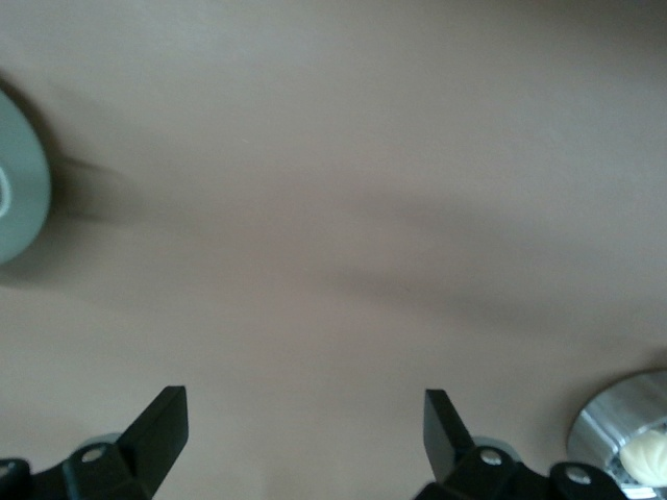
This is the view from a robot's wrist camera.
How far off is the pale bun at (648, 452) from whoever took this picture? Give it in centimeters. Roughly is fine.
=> Around 56 cm.
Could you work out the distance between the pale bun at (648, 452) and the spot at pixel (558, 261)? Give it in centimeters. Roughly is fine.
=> Around 32 cm.
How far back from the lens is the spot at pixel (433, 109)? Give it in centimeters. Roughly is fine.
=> Around 45 cm.
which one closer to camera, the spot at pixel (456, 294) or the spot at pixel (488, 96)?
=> The spot at pixel (488, 96).
